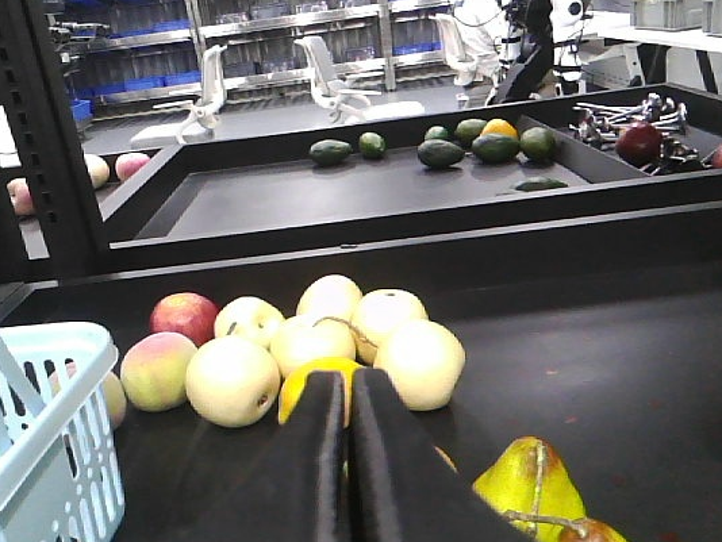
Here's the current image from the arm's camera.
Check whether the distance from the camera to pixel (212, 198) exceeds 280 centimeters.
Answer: No
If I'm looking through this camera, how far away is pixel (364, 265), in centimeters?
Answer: Approximately 83.7 centimeters
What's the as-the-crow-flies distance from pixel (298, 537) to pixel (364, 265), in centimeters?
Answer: Approximately 76.9 centimeters
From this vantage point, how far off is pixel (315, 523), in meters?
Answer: Approximately 0.072 meters
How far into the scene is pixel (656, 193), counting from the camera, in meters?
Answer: Approximately 0.925 meters
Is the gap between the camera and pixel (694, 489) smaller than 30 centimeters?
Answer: No
